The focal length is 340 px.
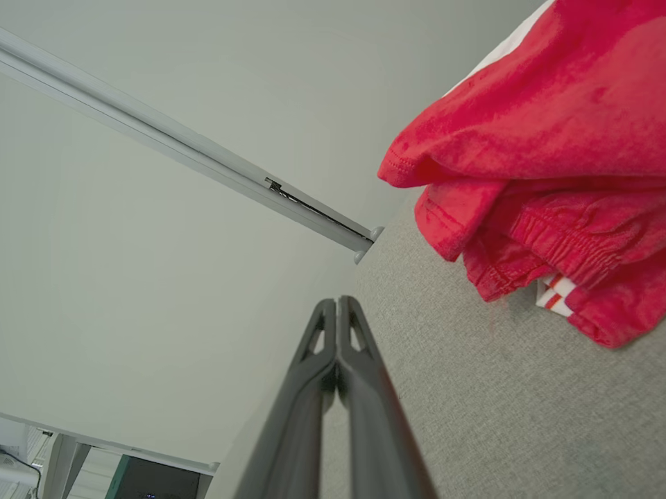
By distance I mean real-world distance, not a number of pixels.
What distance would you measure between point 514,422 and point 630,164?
12.7 cm

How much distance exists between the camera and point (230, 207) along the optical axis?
751 mm

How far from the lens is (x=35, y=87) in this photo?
614 millimetres

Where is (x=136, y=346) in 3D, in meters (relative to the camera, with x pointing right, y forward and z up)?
(-0.518, 0.870, -0.253)

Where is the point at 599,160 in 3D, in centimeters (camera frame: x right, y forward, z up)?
(10.8, 13.9, 3.6)

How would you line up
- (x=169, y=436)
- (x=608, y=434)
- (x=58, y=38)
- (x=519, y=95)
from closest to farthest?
(x=608, y=434)
(x=519, y=95)
(x=58, y=38)
(x=169, y=436)

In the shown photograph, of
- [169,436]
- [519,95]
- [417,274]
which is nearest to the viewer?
[519,95]

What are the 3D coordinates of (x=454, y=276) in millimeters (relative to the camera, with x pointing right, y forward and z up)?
(92, 262, -21)

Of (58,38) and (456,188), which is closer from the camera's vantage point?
(456,188)

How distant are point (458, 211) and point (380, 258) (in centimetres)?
21.4

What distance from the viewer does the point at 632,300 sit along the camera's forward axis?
148 millimetres

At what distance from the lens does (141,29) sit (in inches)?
24.12

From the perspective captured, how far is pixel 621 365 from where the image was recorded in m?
0.137

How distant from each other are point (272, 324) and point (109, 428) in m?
0.639

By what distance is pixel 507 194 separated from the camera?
0.181 m

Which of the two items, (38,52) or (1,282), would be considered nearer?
(38,52)

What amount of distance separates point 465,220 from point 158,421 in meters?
1.141

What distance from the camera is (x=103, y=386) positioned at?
914 millimetres

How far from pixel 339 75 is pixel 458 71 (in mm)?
224

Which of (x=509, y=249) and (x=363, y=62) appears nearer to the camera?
(x=509, y=249)

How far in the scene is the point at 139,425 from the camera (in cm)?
98.8

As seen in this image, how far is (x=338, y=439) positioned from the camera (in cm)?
28.5

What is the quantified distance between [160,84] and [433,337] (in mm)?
675
